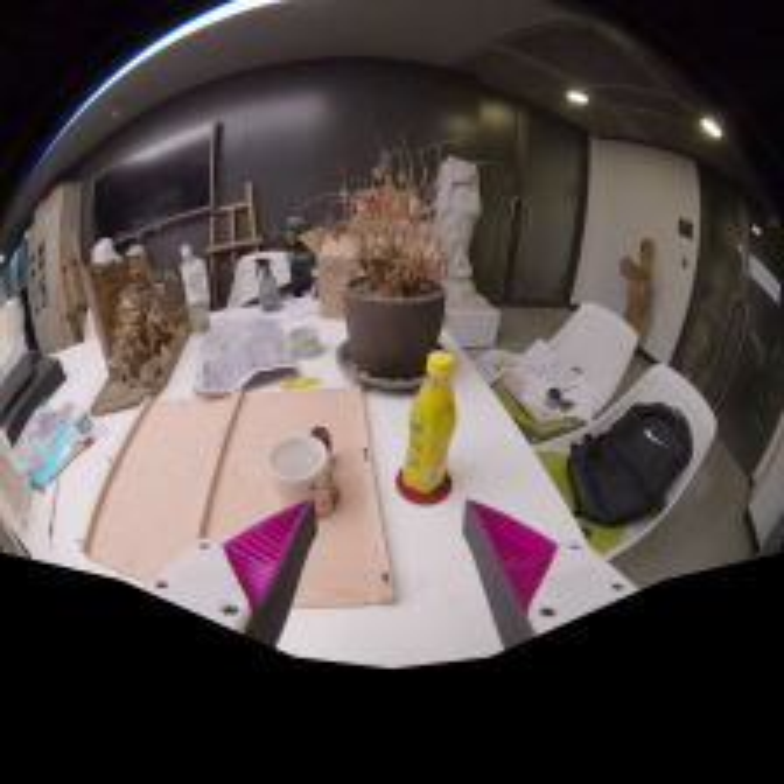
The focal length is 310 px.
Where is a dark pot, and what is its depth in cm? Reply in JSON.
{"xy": [386, 337], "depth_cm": 62.0}
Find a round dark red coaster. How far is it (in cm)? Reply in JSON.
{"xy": [446, 488], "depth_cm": 46.6}
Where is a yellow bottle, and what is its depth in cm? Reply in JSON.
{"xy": [435, 418], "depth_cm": 36.8}
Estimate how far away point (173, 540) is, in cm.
33.4
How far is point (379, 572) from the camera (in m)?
0.342
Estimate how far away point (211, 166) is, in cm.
160.5
